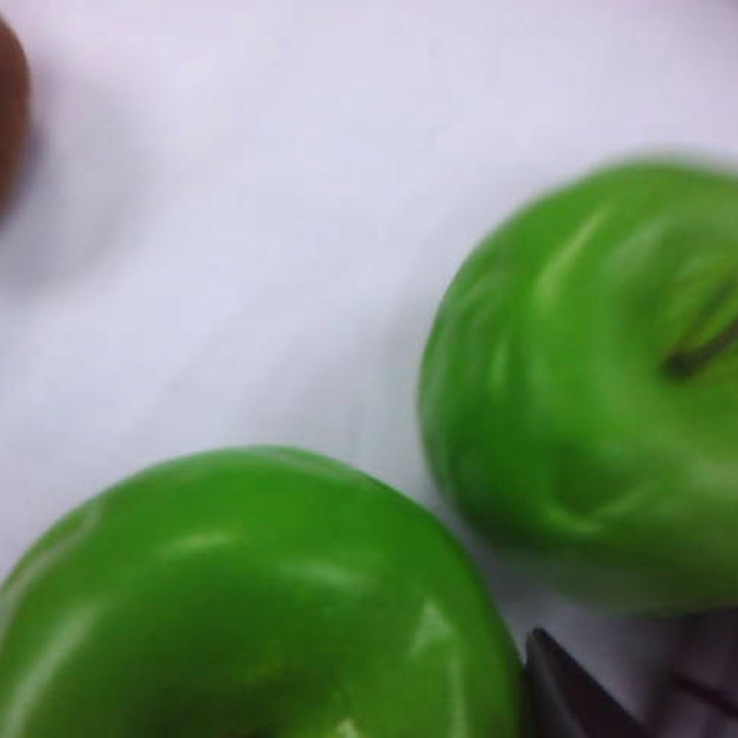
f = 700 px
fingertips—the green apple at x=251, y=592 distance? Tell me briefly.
About 0.016 m from the green apple at x=251, y=592.
